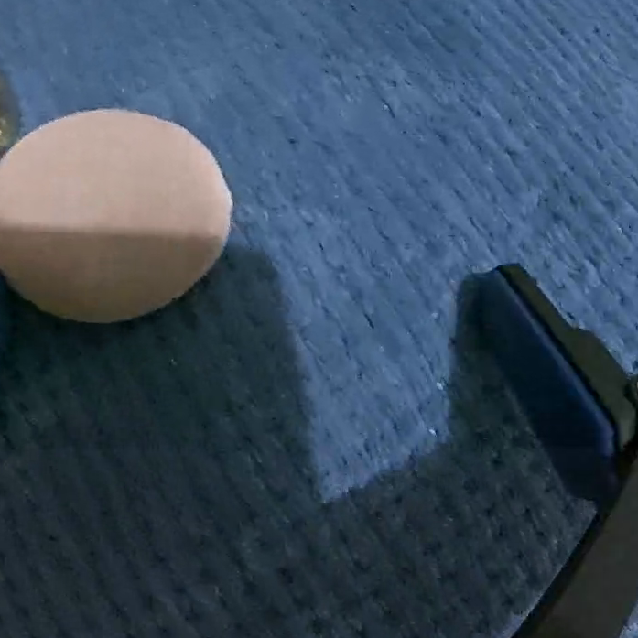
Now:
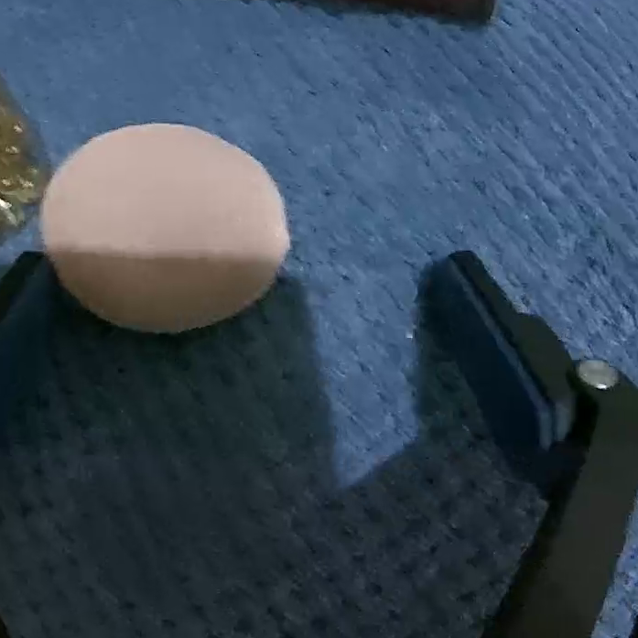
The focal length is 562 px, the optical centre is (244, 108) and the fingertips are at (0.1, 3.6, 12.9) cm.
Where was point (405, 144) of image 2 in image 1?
[369, 95]
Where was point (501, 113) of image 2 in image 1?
[465, 69]
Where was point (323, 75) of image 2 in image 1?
[289, 29]
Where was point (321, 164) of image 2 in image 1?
[286, 113]
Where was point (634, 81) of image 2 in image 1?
[600, 44]
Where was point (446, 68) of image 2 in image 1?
[411, 24]
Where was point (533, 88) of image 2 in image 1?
[497, 46]
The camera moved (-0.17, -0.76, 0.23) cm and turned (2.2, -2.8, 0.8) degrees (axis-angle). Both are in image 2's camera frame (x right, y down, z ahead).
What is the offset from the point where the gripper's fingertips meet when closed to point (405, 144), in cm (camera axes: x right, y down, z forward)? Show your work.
Same point in image 1: (369, 95)
Lens distortion: small
Corrected for the turn = (369, 95) rotated by (-2.2, 2.8, -0.8) degrees = (398, 115)
Shift in y = 115 − 144 = -29 px
Pixels from centre = 115 − 108 = 7 px
Depth = (focal length × move down − pixels from centre × move ahead) / shift = (562 × (-0.76) − 7 × 0.23) / (-29) = (-427.12 − 1.61) / (-29) = -428.73 / (-29) = 14.8 cm
Right of the camera ≈ 4.4 cm
Down from the camera ≈ 1.0 cm
Offset = (right, down, depth) − fingertips = (4.4, 1.0, 14.8) − (0.1, 3.6, 12.9) = (4.3, -2.6, 1.9) cm
Between the fingers? no
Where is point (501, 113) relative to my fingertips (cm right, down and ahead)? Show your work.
Same point in image 1: (465, 69)
Lens distortion: too large to triangulate
Depth ≈ 14.0 cm
Right of the camera ≈ 6.9 cm
Down from the camera ≈ 0.1 cm
Offset = (right, down, depth) − fingertips = (6.9, 0.1, 14.0) − (0.1, 3.6, 12.9) = (6.8, -3.5, 1.1) cm
Between the fingers? no
